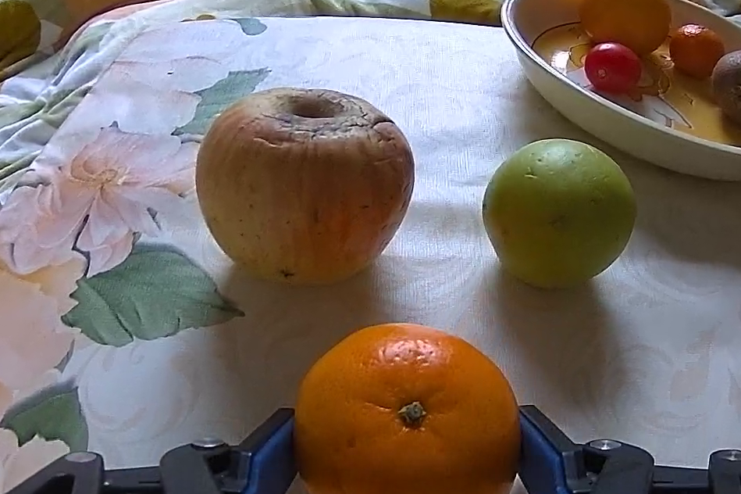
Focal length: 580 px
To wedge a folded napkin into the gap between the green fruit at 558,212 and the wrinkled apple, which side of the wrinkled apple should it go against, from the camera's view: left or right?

right

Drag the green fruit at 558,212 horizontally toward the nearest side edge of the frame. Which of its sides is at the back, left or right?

left

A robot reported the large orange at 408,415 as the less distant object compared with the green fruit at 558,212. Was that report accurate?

yes

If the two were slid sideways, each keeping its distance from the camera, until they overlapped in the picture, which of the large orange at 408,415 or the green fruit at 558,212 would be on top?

the large orange

